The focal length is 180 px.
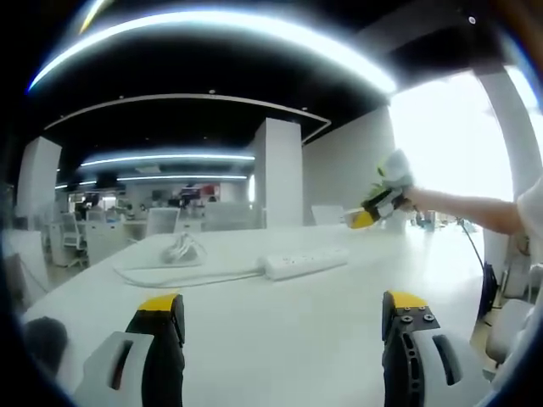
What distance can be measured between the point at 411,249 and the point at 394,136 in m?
1.760

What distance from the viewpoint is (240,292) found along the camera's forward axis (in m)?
0.246

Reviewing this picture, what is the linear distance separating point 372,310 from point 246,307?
0.161m

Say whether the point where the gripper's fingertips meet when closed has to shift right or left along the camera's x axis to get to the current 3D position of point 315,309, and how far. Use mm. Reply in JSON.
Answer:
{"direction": "right", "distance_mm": 50}

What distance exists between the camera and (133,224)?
1776 mm

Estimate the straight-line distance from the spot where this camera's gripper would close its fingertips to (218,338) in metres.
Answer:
0.097

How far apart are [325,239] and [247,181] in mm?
4362

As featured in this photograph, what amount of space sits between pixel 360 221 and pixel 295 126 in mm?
3237

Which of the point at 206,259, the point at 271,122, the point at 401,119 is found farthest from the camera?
the point at 271,122

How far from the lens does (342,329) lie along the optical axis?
0.151m

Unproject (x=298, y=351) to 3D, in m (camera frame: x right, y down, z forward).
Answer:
(0.019, 0.128, 0.125)

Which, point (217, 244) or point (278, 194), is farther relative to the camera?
point (278, 194)

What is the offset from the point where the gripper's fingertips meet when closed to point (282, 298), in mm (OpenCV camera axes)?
(10, 76, 107)

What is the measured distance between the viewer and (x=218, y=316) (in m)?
0.178

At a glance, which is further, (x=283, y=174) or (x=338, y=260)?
(x=283, y=174)

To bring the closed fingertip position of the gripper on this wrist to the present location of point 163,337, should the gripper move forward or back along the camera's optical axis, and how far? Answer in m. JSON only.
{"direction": "back", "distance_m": 0.071}

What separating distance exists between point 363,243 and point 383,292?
33.5cm

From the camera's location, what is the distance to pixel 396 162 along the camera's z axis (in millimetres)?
308

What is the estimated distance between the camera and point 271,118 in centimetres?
300.0

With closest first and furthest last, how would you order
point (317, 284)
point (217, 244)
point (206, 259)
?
point (317, 284) → point (206, 259) → point (217, 244)

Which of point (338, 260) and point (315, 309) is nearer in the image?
point (315, 309)

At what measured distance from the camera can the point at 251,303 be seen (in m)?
0.217

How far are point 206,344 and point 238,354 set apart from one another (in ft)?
0.111

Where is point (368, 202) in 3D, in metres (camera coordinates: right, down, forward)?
(0.196, -0.015, 0.353)

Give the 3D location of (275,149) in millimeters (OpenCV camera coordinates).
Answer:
(-37, -1032, 3018)

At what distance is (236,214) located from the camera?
1321 millimetres

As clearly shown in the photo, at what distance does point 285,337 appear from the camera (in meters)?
0.148
